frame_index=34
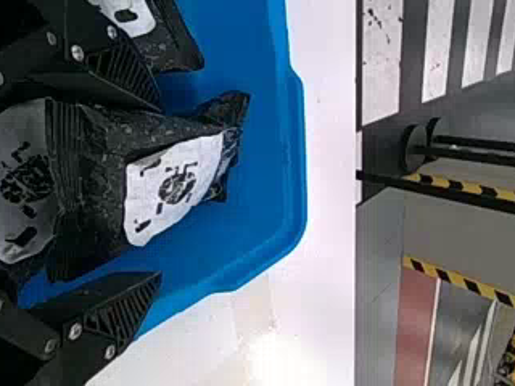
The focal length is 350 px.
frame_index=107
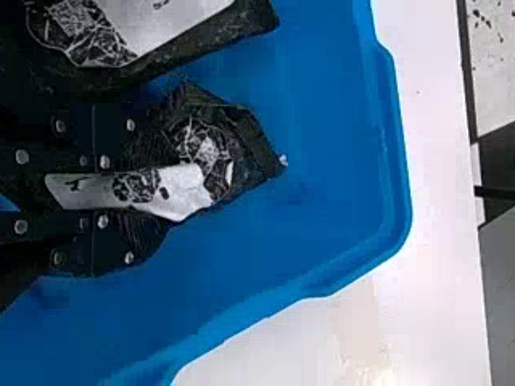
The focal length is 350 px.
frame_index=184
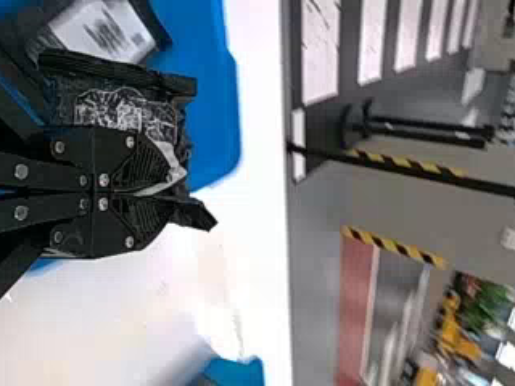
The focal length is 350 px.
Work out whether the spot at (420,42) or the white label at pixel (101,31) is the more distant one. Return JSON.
{"answer": "spot at (420,42)"}
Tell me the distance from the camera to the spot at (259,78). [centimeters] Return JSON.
{"answer_cm": 48.6}
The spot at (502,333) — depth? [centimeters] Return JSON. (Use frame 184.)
{"answer_cm": 885.0}
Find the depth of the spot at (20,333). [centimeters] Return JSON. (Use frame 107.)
{"answer_cm": 17.0}
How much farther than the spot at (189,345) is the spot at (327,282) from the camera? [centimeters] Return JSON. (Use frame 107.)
{"answer_cm": 2.5}
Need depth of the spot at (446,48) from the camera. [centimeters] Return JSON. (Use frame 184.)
{"answer_cm": 413.7}
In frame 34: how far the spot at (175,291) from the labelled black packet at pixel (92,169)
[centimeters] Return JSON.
{"answer_cm": 8.4}
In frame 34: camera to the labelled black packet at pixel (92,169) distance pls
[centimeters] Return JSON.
{"answer_cm": 15.3}
